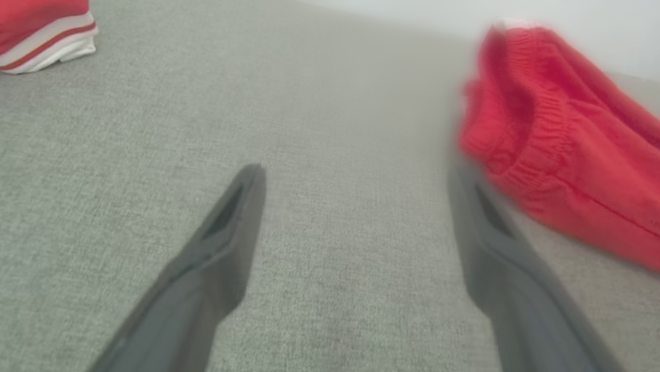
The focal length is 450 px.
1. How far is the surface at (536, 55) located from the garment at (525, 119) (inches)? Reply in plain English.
As the crow flies, the surface at (536, 55) to the garment at (525, 119) is 1.6 inches.
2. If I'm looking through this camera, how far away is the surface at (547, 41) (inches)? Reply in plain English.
The scene depth at the surface at (547, 41) is 10.0 inches.
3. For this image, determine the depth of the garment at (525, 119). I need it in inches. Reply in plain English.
The camera's distance to the garment at (525, 119) comes out to 9.9 inches.
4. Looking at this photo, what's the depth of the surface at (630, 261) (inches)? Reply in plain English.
The distance between the lens and the surface at (630, 261) is 9.2 inches.
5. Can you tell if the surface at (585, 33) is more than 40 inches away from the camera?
No
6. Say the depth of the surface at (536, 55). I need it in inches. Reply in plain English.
The distance between the lens and the surface at (536, 55) is 10.1 inches.
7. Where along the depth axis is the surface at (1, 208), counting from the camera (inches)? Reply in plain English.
Along the camera's viewing axis, the surface at (1, 208) is 7.7 inches out.
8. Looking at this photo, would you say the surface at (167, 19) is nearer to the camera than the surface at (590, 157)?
No
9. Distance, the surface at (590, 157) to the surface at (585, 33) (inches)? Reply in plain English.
distance from the surface at (590, 157) to the surface at (585, 33) is roughly 20.5 inches
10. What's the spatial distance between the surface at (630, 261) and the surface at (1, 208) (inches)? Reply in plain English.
The distance from the surface at (630, 261) to the surface at (1, 208) is 12.2 inches.
